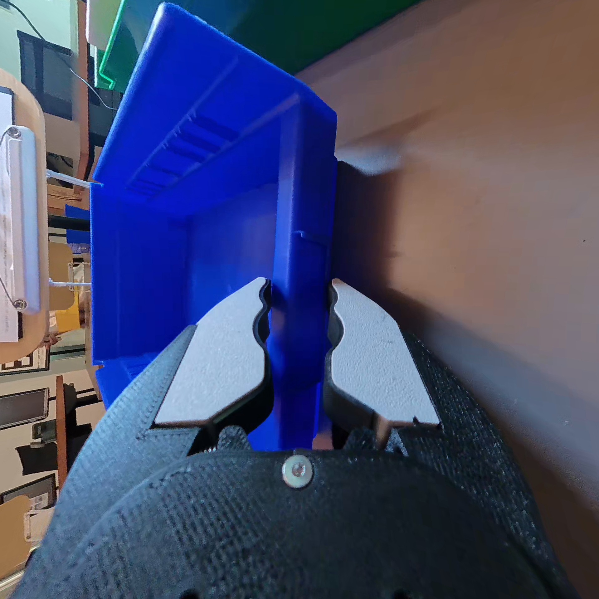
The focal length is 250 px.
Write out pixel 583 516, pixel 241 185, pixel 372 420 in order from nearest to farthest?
pixel 372 420
pixel 583 516
pixel 241 185

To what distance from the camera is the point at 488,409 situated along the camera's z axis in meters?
0.11

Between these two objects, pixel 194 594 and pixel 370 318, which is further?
pixel 370 318

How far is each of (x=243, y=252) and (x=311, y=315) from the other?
13.0cm

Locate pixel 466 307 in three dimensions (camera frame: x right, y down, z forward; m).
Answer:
(0.074, 0.004, 0.111)

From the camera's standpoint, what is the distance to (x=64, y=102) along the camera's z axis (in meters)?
1.72

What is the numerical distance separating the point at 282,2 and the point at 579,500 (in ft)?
0.81

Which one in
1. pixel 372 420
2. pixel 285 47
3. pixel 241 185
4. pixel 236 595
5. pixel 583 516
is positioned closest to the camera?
pixel 236 595

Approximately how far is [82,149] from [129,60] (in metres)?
1.53

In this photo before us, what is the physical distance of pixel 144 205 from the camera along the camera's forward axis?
311 mm

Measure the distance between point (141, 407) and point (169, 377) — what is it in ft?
0.03

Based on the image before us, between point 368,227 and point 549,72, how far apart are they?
8.5cm

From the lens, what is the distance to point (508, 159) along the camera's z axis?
0.10 meters

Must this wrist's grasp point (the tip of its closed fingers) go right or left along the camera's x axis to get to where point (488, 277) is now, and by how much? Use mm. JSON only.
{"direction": "right", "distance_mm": 79}

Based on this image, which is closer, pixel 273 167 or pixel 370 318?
pixel 370 318

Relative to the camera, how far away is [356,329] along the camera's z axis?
0.09 meters

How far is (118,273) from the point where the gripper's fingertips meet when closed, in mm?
273

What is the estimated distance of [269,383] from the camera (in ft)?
0.24

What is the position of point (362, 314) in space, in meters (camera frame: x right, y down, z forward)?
(0.025, 0.006, 0.101)

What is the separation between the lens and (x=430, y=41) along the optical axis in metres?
0.12

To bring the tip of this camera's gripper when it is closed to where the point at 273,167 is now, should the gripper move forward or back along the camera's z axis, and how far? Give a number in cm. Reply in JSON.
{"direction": "forward", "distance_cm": 3.0}

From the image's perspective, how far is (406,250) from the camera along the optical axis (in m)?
0.13

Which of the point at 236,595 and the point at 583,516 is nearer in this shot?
the point at 236,595

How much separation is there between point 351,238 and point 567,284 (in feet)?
0.32

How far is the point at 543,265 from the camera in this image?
0.305ft

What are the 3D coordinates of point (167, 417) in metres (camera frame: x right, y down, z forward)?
(-0.033, 0.030, 0.063)

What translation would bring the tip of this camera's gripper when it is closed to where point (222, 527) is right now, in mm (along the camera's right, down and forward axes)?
(-13, 48, -102)
